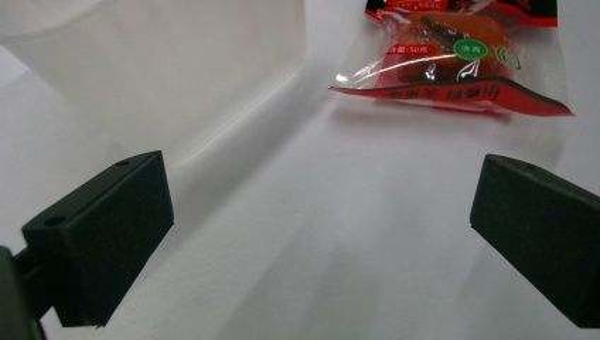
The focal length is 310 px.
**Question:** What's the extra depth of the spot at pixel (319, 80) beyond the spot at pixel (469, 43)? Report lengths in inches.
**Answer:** 1.6

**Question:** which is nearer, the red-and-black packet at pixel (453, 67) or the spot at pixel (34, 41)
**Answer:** spot at pixel (34, 41)

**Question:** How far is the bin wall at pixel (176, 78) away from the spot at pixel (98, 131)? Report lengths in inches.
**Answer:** 3.9

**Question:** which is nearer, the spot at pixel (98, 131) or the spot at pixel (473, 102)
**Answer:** spot at pixel (473, 102)

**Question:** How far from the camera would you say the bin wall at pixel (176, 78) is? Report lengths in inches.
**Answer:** 5.6

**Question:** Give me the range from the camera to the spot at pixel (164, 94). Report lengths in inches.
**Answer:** 5.6

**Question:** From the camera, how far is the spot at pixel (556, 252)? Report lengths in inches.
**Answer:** 2.6

